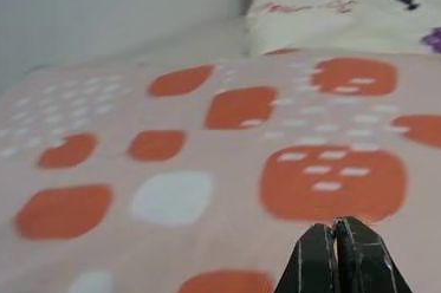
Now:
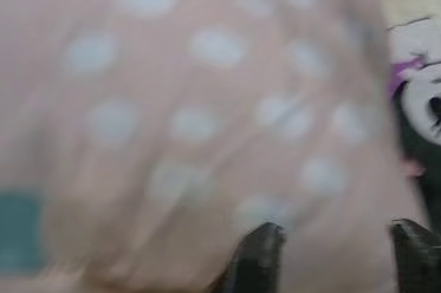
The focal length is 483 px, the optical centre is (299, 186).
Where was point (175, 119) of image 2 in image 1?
out of view
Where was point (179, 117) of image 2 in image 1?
out of view
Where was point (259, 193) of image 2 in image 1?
out of view
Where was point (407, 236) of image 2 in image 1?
on the gripper
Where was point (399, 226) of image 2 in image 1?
on the gripper
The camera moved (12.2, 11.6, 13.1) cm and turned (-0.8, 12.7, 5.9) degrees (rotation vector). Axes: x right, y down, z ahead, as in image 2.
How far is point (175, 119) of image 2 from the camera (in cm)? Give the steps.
Same point in image 1: out of view, so can't triangulate
Estimated depth ≈ 13.8 cm
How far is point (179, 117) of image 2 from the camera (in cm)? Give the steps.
Same point in image 1: out of view, so can't triangulate
Estimated depth ≈ 13.9 cm
